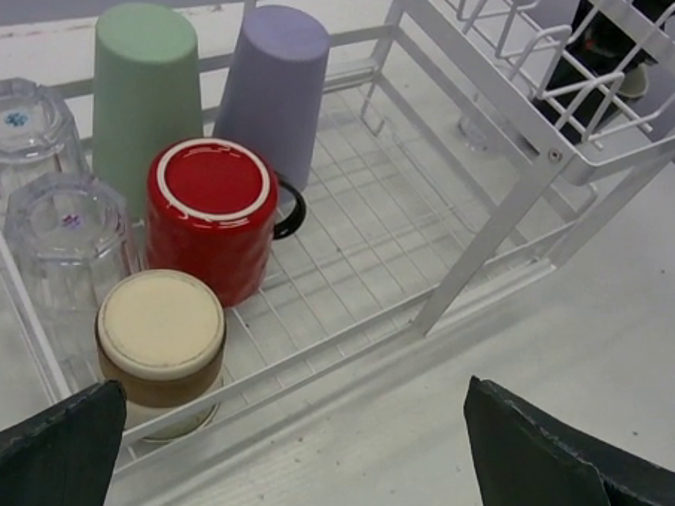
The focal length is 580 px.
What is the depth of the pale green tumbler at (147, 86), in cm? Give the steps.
Physical span ≈ 12.9 cm
Edges: (147, 3), (147, 203)
Span in pixels = 203 - 3 = 200 px
Distance = focal length × physical span / span in pixels = 580 × 12.9 / 200 = 37.4 cm
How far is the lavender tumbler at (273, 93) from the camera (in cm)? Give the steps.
Physical span ≈ 6.7 cm
Edges: (226, 84), (320, 103)
Span in pixels = √((320 - 226)² + (103 - 84)²) = 96 px
Distance = focal length × physical span / span in pixels = 580 × 6.7 / 96 = 40.5 cm
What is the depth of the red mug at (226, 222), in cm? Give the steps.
Physical span ≈ 8.4 cm
Edges: (148, 182), (270, 245)
Span in pixels = √((270 - 148)² + (245 - 182)²) = 137 px
Distance = focal length × physical span / span in pixels = 580 × 8.4 / 137 = 35.6 cm
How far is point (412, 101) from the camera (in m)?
0.66
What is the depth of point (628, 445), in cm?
48.9
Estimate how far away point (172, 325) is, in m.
0.30
